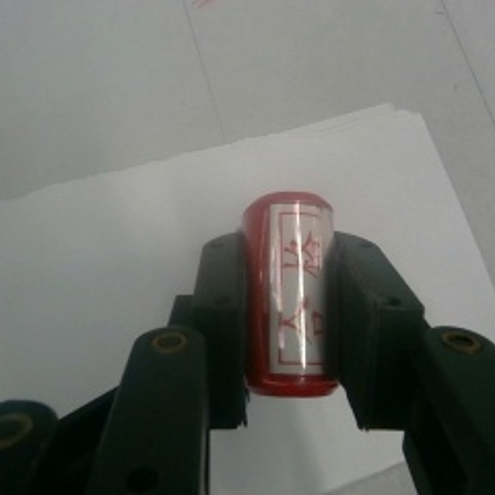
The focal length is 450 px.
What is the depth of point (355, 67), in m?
0.153
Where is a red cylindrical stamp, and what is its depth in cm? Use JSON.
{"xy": [287, 217], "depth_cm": 9.6}
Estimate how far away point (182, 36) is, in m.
0.151
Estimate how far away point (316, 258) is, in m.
0.094
